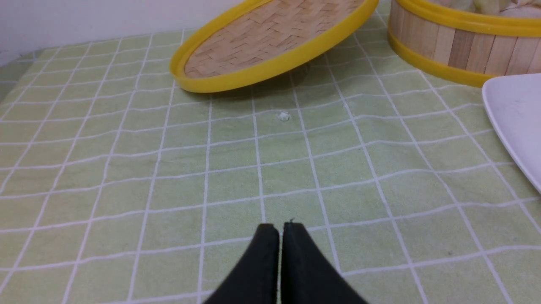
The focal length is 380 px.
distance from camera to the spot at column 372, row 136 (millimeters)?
356 millimeters

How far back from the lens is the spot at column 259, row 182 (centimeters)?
33.1 centimeters

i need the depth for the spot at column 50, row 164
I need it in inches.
15.1 inches

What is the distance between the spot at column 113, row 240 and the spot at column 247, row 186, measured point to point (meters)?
0.114 meters

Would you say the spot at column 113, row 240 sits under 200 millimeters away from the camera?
no

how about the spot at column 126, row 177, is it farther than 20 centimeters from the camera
yes

